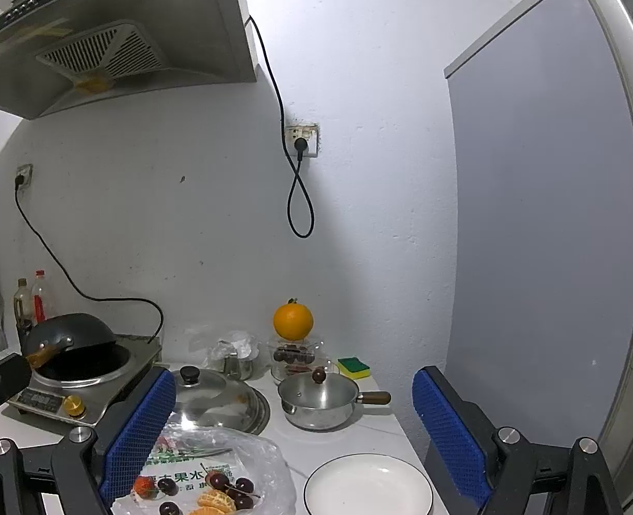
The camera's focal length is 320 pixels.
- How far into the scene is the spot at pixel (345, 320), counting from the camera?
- Somewhere near 34.8in.
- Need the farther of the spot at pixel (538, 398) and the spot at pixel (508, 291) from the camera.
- The spot at pixel (508, 291), I'd say.
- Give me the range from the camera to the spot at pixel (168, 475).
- It's roughly 15.0in from the lens.
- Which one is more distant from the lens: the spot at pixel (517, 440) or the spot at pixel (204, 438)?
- The spot at pixel (204, 438) sits farther back.
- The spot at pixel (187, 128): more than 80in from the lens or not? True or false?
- false
